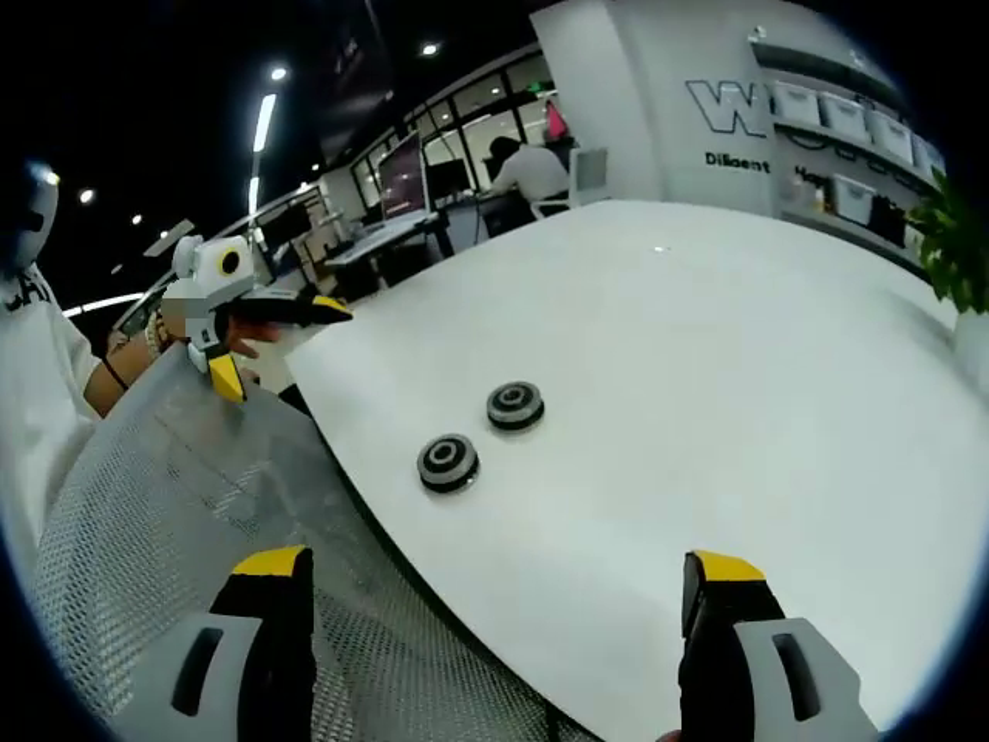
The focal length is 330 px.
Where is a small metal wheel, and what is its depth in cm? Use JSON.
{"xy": [448, 459], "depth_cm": 21.6}
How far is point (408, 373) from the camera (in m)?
0.328
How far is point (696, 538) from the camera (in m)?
0.139
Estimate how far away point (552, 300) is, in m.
0.370
